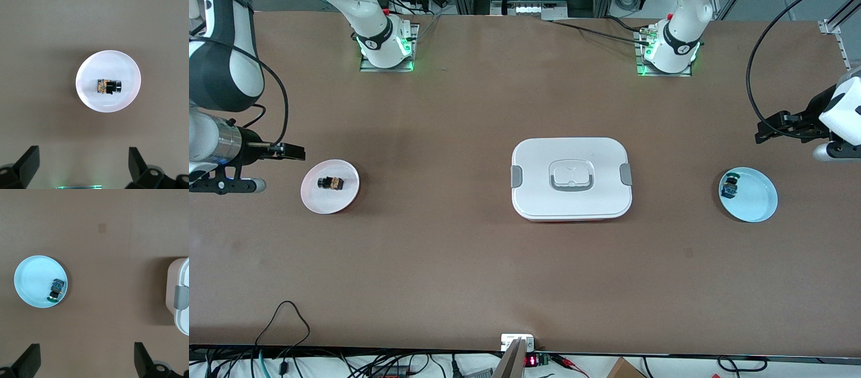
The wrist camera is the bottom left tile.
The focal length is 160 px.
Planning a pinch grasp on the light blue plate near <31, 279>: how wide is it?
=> Just about 7.3 in.
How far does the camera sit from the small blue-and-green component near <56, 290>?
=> About 21.3 in.
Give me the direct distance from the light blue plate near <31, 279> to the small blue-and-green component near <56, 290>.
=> Best guess: 4.0 in.
